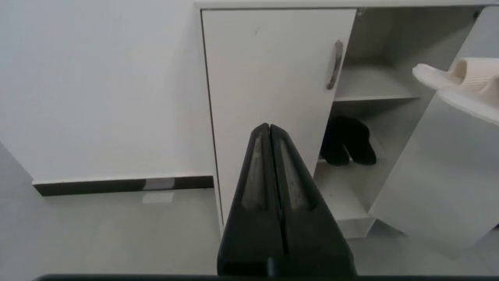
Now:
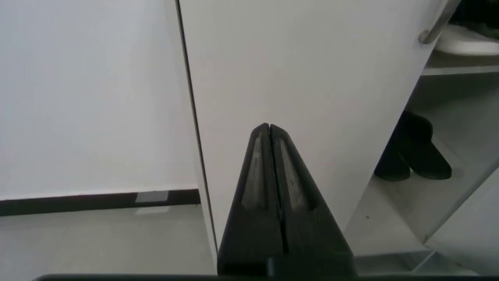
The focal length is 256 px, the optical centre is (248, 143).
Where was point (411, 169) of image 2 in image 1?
[350, 158]
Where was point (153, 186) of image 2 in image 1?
[165, 174]
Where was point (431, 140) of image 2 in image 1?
[369, 139]
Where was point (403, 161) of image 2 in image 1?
[346, 153]
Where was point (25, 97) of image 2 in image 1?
[78, 105]
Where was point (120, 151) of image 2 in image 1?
[142, 145]
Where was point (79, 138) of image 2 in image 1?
[113, 136]
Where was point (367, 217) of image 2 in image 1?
[328, 196]
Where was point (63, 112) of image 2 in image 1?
[103, 116]
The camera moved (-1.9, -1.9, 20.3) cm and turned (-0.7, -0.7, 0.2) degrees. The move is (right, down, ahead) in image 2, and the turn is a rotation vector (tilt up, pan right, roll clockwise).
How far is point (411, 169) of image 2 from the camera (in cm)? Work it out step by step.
Match in image 1: (350, 158)
Lens distortion: small
Without the rotation = (350, 158) rotated by (0.7, 0.7, -0.2) degrees = (354, 155)
Parallax in x = 354 − 411 = -57 px
Pixels from centre = 354 − 248 = 106 px
Depth = (focal length × move right − pixels from centre × move ahead) / parallax = (256 × (-1.9) − 106 × 20.3) / (-57) = (-486.4 − 2151.8) / (-57) = -2638.2 / (-57) = 46.3 cm
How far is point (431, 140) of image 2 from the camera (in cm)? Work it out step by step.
Match in image 1: (369, 139)
Lens distortion: small
Without the rotation = (369, 139) rotated by (0.7, 0.7, -0.2) degrees = (373, 135)
Parallax in x = 373 − 431 = -58 px
Pixels from centre = 373 − 248 = 125 px
Depth = (focal length × move right − pixels from centre × move ahead) / parallax = (256 × (-1.9) − 125 × 20.3) / (-58) = (-486.4 − 2537.5) / (-58) = -3023.9 / (-58) = 52.1 cm
